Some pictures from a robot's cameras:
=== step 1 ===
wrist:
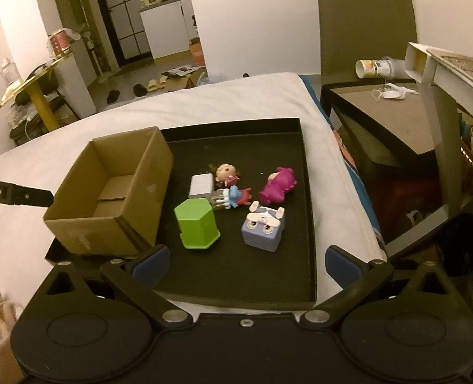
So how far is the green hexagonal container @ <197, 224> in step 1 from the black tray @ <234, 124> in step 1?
about 259 mm
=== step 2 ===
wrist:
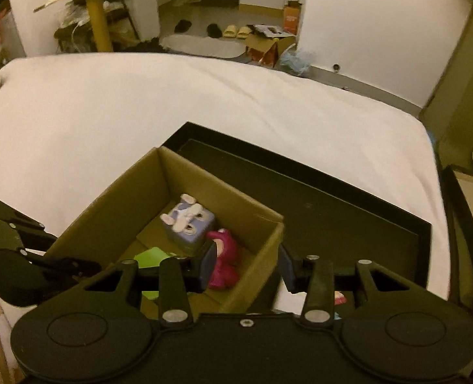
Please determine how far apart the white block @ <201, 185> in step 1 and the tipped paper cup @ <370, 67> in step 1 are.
about 625 mm
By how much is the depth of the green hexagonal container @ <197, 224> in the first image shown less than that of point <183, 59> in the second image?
260 mm
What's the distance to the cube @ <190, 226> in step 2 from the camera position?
about 255 mm
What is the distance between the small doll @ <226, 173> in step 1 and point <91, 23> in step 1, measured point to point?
about 3448 mm
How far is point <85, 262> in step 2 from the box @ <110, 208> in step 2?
about 67 mm
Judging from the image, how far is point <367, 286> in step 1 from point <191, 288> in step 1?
about 260 mm
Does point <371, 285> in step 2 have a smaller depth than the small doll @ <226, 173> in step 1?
yes
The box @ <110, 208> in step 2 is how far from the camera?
about 229 mm
